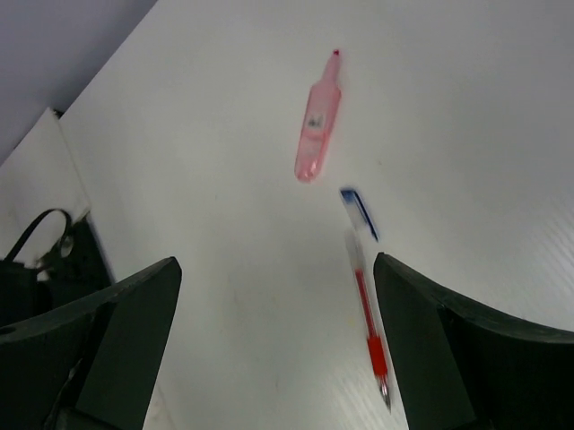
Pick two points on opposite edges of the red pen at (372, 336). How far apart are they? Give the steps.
Real span ~ 13.5 cm
Opposite edges: (350, 230), (388, 409)
Apparent span = sqrt((388 - 350)**2 + (409 - 230)**2) = 183 px
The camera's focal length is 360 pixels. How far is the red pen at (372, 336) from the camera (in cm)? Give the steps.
Depth = focal length * real span / apparent span = 360 * 13.5 / 183 = 26.6 cm
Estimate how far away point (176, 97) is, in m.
0.389
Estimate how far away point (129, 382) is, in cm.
10.2
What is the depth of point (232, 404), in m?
0.317
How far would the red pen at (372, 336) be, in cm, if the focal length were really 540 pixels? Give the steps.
Depth = focal length * real span / apparent span = 540 * 13.5 / 183 = 39.8 cm
